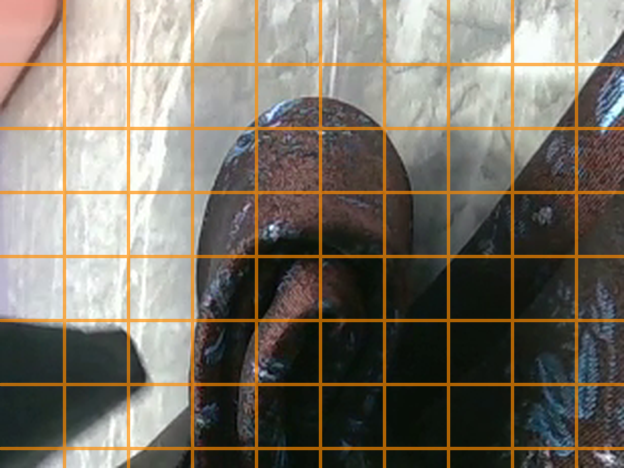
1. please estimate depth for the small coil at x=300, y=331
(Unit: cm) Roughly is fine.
9 centimeters
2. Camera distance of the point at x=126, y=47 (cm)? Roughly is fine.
29 centimeters
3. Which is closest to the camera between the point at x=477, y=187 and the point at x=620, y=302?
the point at x=620, y=302
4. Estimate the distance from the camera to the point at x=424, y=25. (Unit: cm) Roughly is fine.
13 centimeters
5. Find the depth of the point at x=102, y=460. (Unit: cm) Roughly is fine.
34 centimeters
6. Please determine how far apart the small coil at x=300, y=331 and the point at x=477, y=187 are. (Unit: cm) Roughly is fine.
5 centimeters
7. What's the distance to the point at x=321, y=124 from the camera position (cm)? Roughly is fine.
11 centimeters
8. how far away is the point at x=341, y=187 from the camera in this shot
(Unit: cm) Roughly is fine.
10 centimeters
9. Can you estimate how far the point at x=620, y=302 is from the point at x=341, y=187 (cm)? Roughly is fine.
3 centimeters
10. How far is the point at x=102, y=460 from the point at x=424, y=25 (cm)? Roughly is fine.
27 centimeters
